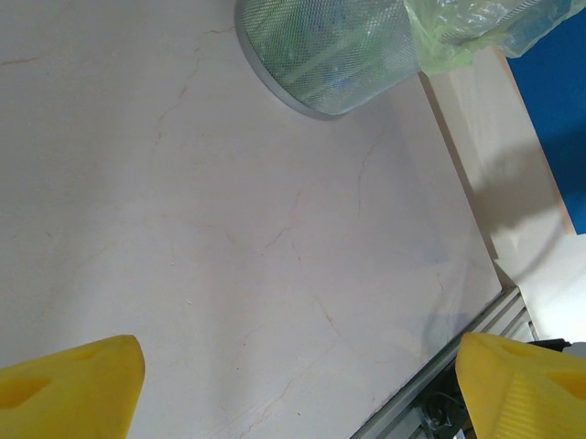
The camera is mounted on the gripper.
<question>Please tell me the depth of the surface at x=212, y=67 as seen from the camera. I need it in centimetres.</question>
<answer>39.5</answer>
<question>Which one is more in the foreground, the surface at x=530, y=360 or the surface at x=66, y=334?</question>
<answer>surface at x=530, y=360</answer>
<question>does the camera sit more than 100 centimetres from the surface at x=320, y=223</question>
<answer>nope</answer>
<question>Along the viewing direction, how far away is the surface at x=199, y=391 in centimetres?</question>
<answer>29.4</answer>
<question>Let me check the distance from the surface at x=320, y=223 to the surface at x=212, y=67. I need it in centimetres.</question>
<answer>21.4</answer>
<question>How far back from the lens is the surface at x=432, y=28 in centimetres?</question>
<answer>31.5</answer>
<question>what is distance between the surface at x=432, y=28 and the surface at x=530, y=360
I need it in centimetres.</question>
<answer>32.1</answer>
